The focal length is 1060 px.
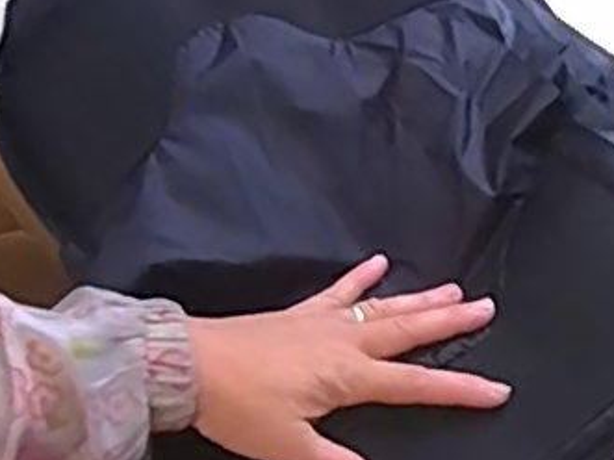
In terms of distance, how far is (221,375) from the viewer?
49.9cm

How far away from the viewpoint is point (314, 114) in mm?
600

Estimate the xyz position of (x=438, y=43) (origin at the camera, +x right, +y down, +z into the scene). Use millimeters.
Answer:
(76, -106, 607)

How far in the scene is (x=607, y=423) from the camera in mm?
501

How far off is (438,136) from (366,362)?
5.78 inches

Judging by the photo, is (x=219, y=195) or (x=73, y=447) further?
(x=219, y=195)

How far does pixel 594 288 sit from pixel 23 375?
0.28 m

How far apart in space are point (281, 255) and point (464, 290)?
10.2cm

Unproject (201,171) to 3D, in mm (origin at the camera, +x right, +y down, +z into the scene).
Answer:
(-56, -31, 586)

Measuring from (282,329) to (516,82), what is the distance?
19.7 cm

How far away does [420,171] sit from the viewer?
23.20 inches

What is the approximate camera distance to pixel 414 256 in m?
0.58

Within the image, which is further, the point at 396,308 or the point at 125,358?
the point at 396,308

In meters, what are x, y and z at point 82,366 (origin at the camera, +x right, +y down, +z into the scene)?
(-0.094, 0.059, 0.461)

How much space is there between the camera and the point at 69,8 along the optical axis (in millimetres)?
647

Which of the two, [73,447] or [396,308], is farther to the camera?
[396,308]

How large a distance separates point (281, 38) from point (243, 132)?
0.06m

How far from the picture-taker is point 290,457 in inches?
19.75

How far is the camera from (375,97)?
606 mm

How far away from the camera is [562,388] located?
0.52m

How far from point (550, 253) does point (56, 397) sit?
0.852 feet
